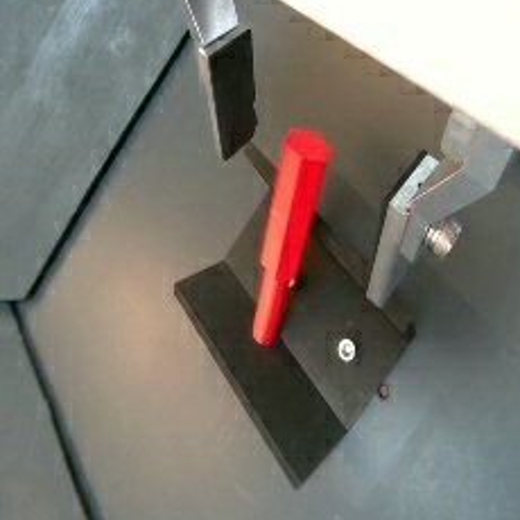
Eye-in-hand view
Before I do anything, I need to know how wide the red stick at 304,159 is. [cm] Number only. 1.9
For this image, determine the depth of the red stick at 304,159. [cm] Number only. 15.0
